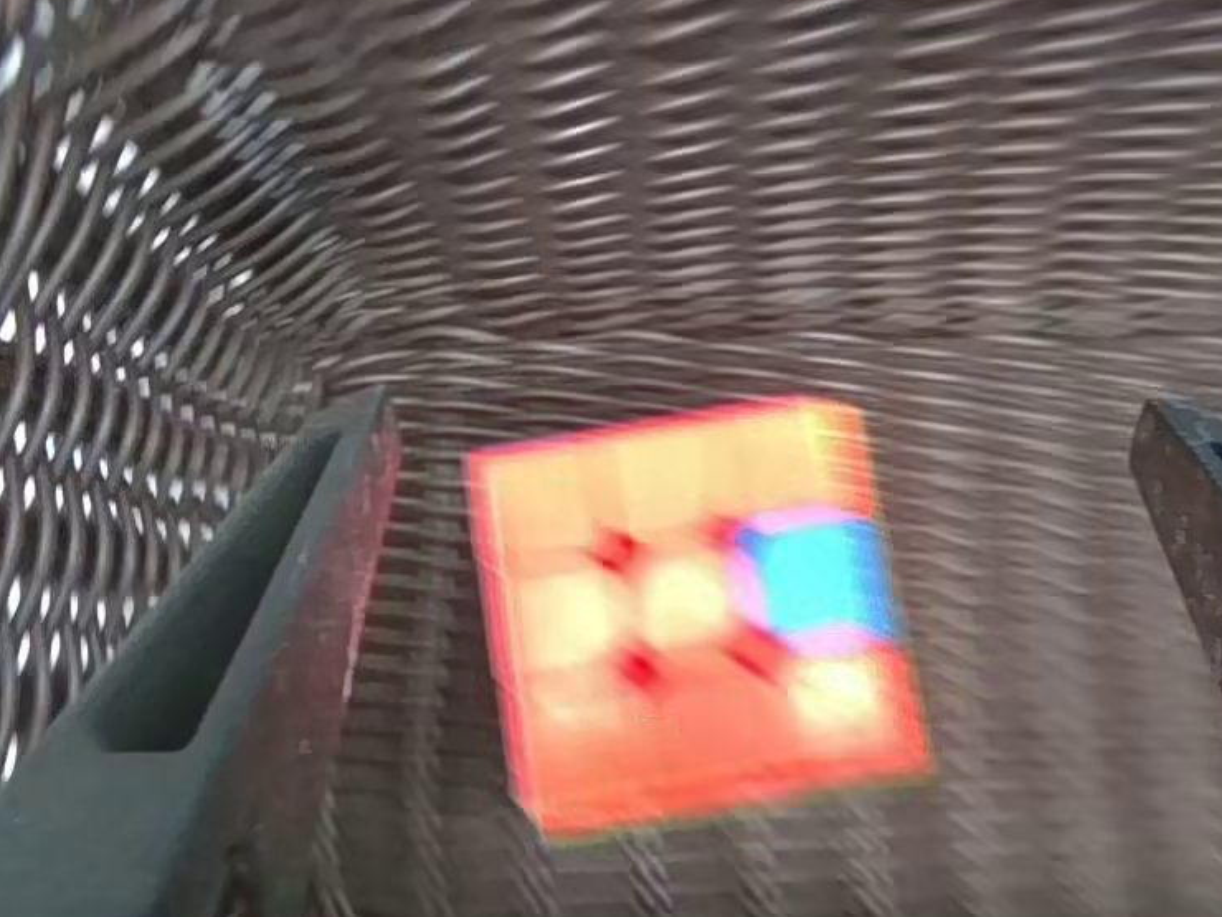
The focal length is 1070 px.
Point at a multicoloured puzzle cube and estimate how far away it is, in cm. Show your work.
Location: (707, 679)
Edges: (492, 650), (887, 581)
Size in pixels = sqrt((887 - 492)**2 + (650 - 581)**2) = 401 px
Physical size ~ 6.2 cm
Distance = focal length * physical size / size in pixels = 1070 * 6.2 / 401 = 16.5 cm
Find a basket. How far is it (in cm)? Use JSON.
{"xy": [568, 156], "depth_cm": 19.3}
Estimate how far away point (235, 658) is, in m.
0.08
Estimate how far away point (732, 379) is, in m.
0.24
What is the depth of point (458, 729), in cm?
21.9
